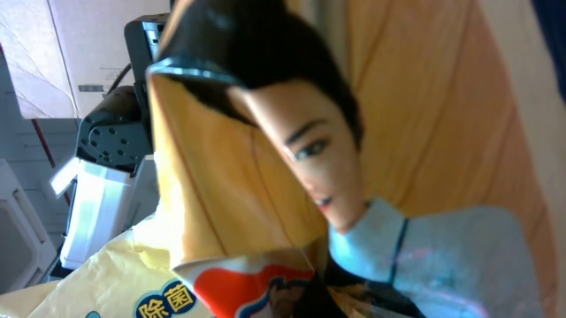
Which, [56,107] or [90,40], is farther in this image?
[56,107]

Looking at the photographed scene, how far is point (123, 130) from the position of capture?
262mm

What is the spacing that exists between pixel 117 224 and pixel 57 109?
0.716m

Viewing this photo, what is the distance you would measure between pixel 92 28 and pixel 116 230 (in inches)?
25.27

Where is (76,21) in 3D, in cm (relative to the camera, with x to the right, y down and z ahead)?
(-52.5, -35.1, 73.1)

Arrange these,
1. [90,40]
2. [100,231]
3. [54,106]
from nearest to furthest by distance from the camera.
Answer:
1. [100,231]
2. [90,40]
3. [54,106]

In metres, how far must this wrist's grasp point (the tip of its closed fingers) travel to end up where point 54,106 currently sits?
1.016

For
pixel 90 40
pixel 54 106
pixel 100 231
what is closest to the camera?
pixel 100 231

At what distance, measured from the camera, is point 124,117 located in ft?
0.863

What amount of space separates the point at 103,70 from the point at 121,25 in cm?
13.3

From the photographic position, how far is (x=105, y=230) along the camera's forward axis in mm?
344

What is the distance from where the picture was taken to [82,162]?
0.932 feet

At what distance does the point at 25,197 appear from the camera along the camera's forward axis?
2026 millimetres

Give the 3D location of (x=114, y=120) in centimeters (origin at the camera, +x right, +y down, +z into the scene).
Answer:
(-15.1, -3.4, 25.9)

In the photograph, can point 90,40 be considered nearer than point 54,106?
Yes

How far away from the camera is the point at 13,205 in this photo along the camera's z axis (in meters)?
1.986

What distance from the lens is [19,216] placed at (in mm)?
2023

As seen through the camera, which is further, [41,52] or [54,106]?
[54,106]

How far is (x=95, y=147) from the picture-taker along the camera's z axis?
0.271 metres

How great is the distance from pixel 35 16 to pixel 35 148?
57.13 inches

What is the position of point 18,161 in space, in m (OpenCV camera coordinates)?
(-1.721, 0.022, 1.864)

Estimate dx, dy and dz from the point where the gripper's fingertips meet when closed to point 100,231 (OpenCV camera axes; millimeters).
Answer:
(-218, 55, 249)

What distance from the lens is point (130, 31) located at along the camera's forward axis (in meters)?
0.238

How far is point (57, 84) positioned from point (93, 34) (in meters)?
0.194

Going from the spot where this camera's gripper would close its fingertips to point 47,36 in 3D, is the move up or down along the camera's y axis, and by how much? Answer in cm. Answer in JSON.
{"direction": "up", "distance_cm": 35.7}

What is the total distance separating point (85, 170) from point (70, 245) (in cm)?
12.9
